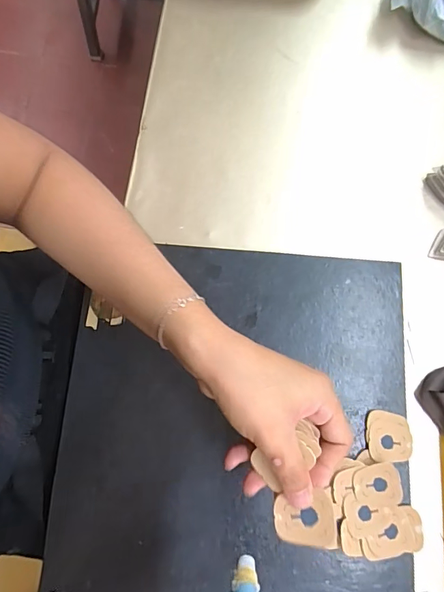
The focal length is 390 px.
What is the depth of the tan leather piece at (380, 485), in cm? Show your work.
Opposite edges: (352, 486), (402, 486)
Real size ≈ 4.2 cm
Apparent size = 402 - 352 = 50 px
Distance = focal length * real size / apparent size = 390 * 4.2 / 50 = 32.8 cm
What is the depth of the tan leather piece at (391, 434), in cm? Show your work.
Opposite edges: (389, 412), (389, 463)
Real size ≈ 4.5 cm
Apparent size = 463 - 412 = 51 px
Distance = focal length * real size / apparent size = 390 * 4.5 / 51 = 34.4 cm
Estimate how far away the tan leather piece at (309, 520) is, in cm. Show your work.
Opposite edges: (273, 519), (336, 519)
Real size ≈ 4.0 cm
Apparent size = 336 - 273 = 63 px
Distance = focal length * real size / apparent size = 390 * 4.0 / 63 = 24.8 cm
